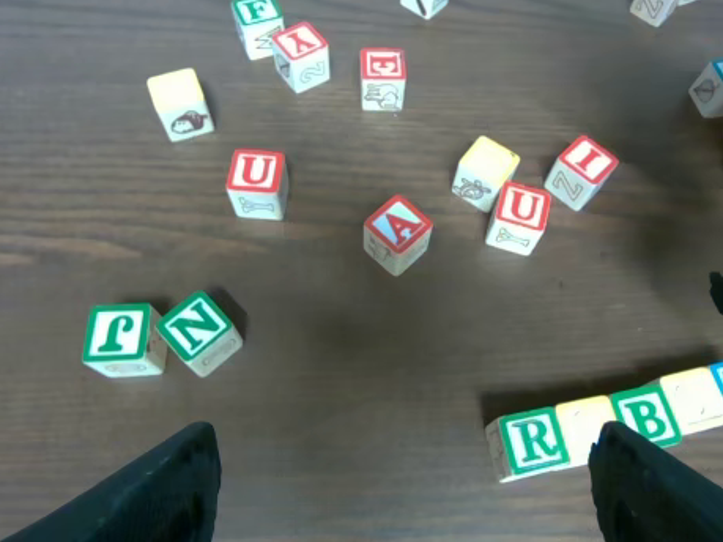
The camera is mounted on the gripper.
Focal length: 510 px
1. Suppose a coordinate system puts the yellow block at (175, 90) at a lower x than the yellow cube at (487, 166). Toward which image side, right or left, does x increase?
right
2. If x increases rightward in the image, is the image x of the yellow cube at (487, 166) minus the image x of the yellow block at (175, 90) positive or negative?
positive
